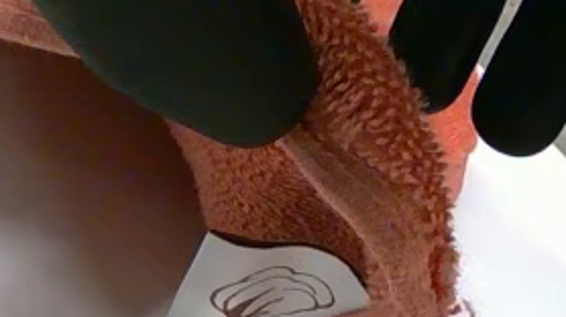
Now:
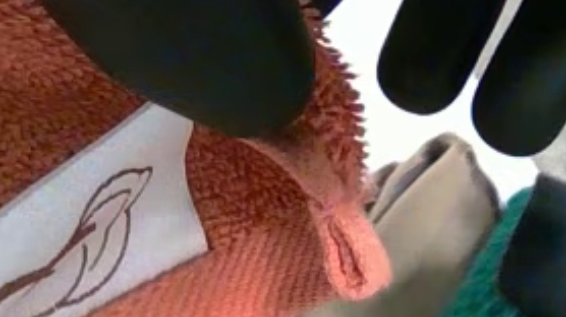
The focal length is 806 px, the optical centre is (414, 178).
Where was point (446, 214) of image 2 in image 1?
out of view
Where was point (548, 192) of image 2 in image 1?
out of view
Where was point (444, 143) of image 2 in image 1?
out of view
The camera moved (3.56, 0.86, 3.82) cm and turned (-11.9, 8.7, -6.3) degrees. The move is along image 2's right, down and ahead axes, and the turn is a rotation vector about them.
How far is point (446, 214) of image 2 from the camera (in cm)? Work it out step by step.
Match in image 1: out of view, so can't triangulate
Depth by eye: about 26.5 cm
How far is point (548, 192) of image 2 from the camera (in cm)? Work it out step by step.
Match in image 1: out of view, so can't triangulate
Depth by eye: about 16.4 cm
